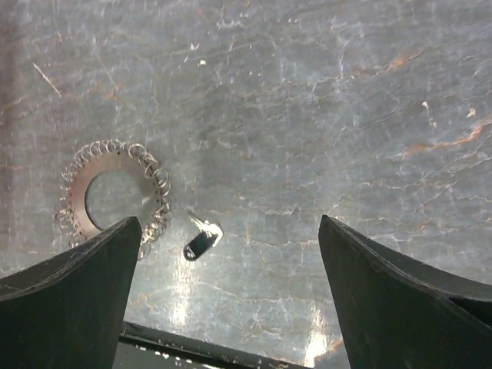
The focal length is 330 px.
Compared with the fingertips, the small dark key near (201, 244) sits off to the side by 3.6 centimeters to the left.
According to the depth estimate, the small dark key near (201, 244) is 41.6 centimeters from the camera.
